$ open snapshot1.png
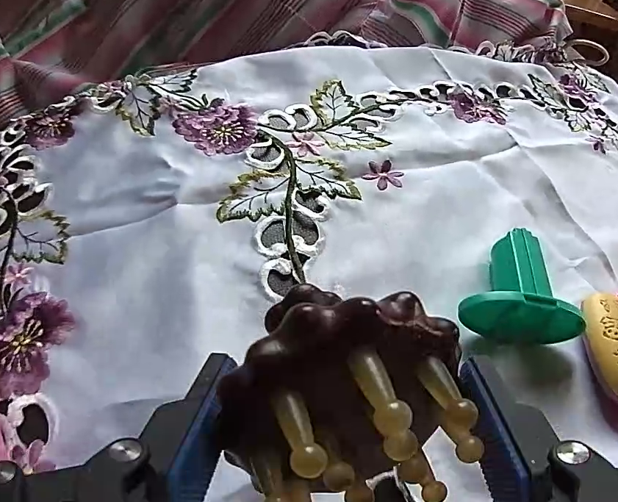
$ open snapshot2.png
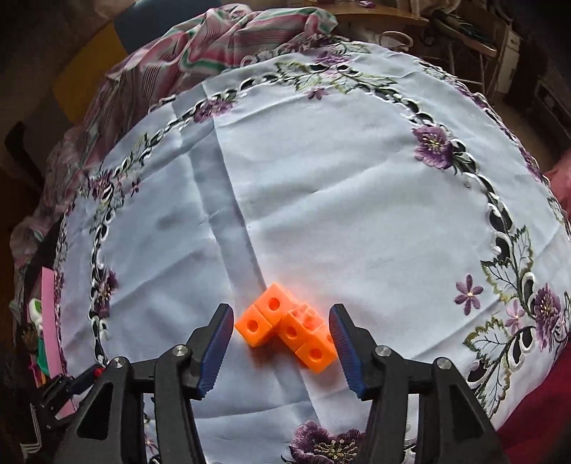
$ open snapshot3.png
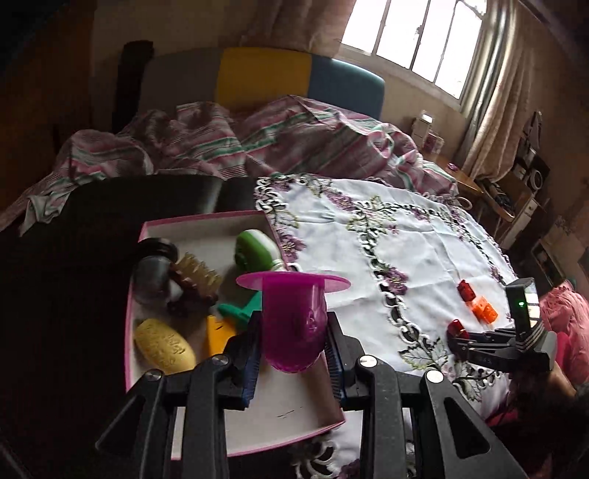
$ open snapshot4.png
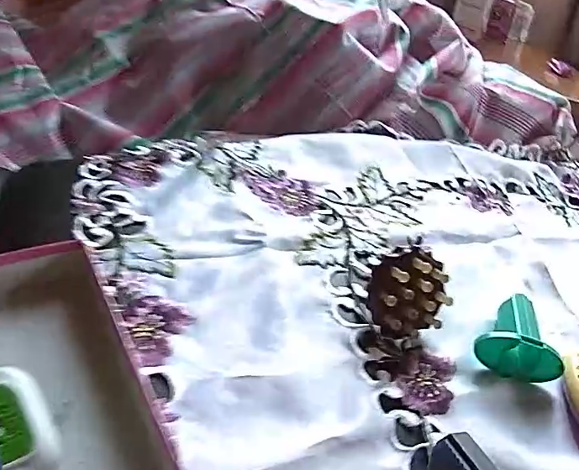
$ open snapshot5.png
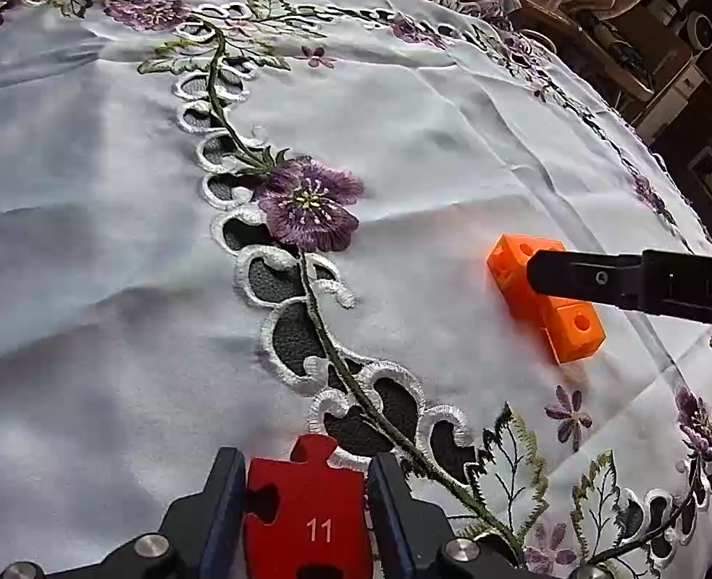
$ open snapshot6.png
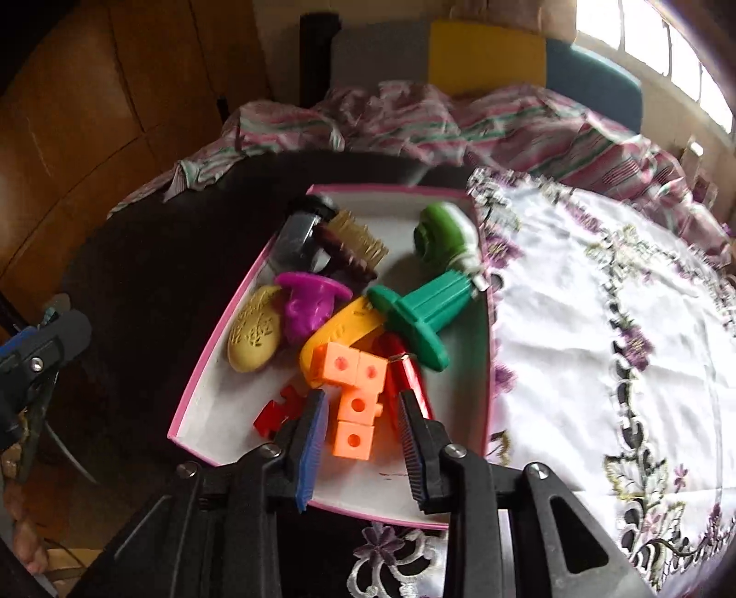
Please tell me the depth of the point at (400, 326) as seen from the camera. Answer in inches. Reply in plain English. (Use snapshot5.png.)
The depth is 6.7 inches.
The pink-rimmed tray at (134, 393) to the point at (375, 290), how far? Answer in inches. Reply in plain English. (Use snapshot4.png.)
My estimate is 6.8 inches.
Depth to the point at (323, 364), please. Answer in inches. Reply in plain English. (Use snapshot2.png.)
Its depth is about 4.4 inches.
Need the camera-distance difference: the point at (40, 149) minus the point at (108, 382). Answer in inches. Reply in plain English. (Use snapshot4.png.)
I'd say 11.3 inches.
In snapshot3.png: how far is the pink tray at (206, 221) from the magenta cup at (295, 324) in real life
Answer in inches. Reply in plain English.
Roughly 10.4 inches in a straight line.
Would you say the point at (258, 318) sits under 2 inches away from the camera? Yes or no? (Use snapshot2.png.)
no
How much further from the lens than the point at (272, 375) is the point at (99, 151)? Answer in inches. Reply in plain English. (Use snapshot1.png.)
It's 8.0 inches deeper.
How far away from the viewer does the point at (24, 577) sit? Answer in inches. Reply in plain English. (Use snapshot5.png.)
Depth: 2.0 inches.
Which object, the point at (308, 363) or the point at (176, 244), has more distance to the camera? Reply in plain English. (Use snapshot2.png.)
The point at (176, 244) is further away.
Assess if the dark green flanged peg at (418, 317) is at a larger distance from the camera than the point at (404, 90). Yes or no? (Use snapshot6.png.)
no
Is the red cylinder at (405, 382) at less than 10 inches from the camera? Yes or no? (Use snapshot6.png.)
yes
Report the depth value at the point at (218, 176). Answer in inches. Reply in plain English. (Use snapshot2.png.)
8.0 inches or so.
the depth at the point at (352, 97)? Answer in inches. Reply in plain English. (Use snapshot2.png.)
8.0 inches or so.
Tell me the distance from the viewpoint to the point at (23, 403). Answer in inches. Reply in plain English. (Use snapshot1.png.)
6.8 inches or so.
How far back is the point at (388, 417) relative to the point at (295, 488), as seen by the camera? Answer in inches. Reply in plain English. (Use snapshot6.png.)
Estimated 4.1 inches.
